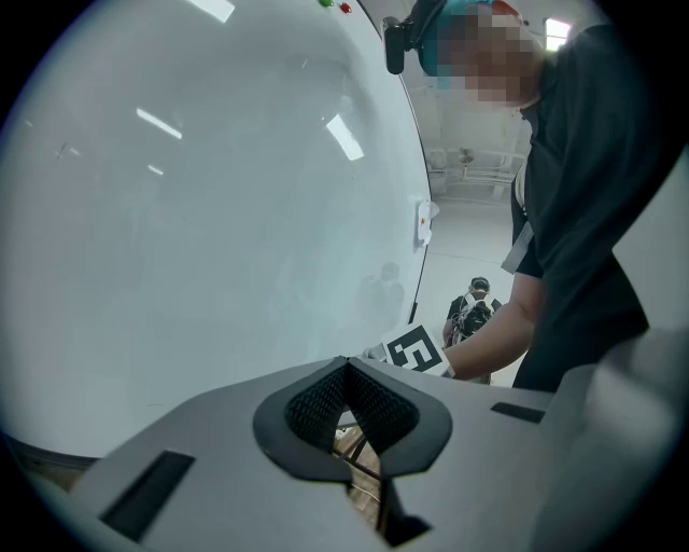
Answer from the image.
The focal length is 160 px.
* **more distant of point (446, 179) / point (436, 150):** point (446, 179)
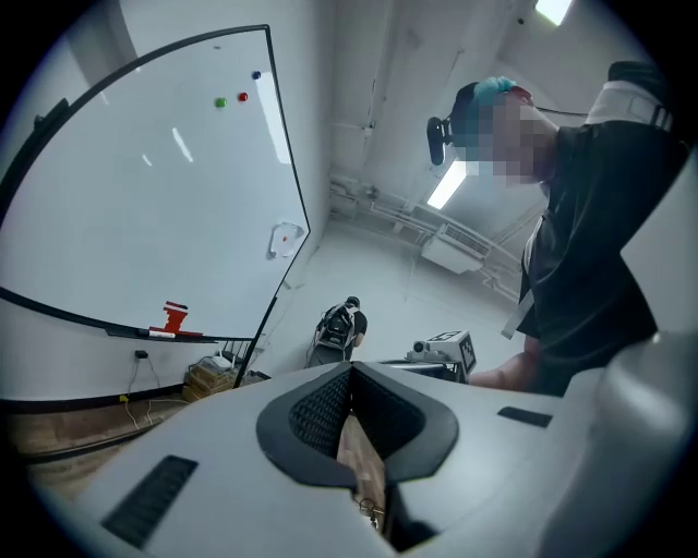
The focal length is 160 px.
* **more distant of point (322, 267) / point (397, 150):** point (322, 267)
